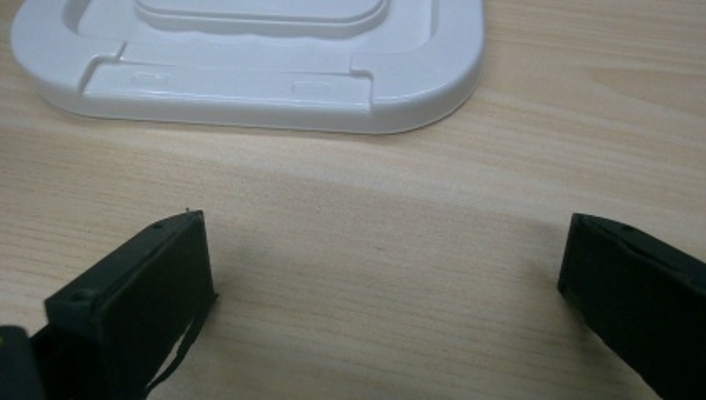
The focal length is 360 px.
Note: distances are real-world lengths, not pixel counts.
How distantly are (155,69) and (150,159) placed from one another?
0.100ft

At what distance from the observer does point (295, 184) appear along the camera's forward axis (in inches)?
4.42

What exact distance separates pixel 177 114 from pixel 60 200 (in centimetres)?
4.3

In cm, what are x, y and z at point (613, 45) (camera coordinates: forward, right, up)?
(14.0, 10.2, 6.0)

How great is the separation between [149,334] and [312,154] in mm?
71

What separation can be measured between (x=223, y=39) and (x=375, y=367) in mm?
121

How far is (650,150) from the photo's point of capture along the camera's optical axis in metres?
0.118

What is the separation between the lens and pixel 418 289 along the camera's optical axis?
98mm

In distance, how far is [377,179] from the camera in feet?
0.371

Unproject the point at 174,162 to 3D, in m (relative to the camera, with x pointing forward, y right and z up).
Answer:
(0.116, -0.057, 0.012)

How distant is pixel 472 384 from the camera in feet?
0.286

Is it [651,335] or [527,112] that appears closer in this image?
[651,335]

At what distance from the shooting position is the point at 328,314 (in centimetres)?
9.5

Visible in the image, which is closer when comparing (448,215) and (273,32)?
(448,215)

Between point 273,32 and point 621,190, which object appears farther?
point 273,32

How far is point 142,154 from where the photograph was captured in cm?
11.7

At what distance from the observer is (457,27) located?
0.417ft

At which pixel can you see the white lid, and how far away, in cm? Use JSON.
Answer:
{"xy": [250, 57], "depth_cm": 12.8}
